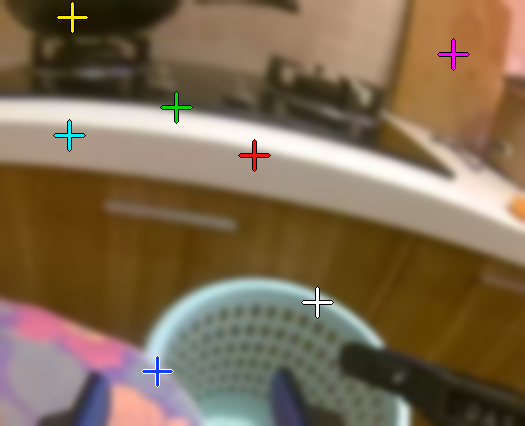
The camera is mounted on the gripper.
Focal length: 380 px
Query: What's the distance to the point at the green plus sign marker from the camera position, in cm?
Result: roughly 43 cm
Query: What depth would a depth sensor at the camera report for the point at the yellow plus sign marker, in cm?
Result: roughly 47 cm
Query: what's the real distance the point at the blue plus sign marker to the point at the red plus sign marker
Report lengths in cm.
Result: roughly 22 cm
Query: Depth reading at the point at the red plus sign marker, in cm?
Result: roughly 37 cm
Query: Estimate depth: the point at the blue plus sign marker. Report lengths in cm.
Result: roughly 25 cm
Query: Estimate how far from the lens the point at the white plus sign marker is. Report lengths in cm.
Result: roughly 44 cm
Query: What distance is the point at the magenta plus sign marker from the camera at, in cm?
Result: roughly 83 cm
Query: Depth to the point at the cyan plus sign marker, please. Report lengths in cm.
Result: roughly 34 cm
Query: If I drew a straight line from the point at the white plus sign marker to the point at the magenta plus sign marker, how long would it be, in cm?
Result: roughly 79 cm
